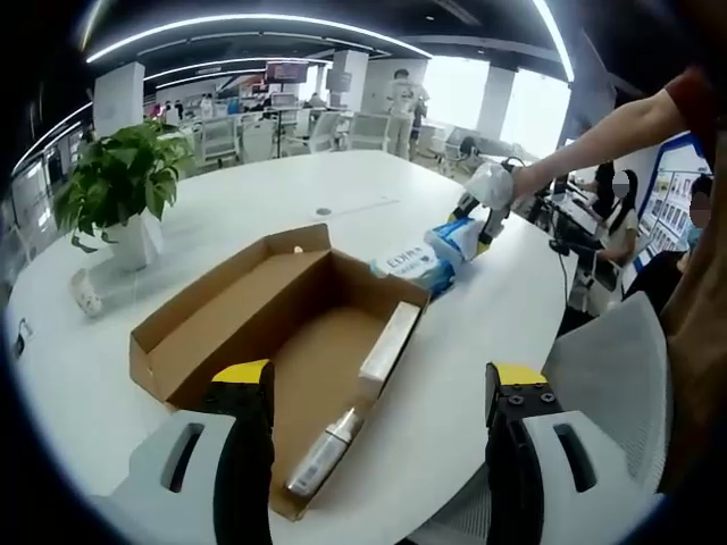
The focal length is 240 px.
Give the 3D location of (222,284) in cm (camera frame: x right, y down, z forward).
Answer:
(-24.0, 3.2, 32.5)

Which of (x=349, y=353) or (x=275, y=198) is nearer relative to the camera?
(x=349, y=353)

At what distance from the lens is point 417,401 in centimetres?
26.3

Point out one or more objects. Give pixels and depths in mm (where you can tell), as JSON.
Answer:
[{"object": "long white carton", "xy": [389, 341], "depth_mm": 259}, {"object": "wipes pack", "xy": [411, 265], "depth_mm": 371}, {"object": "box", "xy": [284, 341], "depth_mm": 296}, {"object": "held pack", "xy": [454, 241], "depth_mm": 420}, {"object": "potted plant", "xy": [114, 187]}, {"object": "bottle", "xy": [322, 452], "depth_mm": 178}]

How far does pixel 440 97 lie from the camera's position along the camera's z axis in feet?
14.761

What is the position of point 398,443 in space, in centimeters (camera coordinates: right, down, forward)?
(2.8, 20.4, 21.8)

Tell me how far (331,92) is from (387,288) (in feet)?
13.569

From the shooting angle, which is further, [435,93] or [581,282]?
[435,93]

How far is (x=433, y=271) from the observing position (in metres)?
0.376

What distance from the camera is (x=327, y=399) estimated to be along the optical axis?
24.8 centimetres

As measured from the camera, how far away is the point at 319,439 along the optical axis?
19.0 centimetres

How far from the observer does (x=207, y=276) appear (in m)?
0.304

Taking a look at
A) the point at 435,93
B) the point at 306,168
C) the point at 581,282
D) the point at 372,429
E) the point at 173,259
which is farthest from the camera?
the point at 435,93

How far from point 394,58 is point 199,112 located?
5.070 m

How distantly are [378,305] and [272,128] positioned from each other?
3174 mm

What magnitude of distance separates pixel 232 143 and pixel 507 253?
314.7cm

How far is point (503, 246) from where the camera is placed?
1.990 ft

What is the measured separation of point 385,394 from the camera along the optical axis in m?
0.268
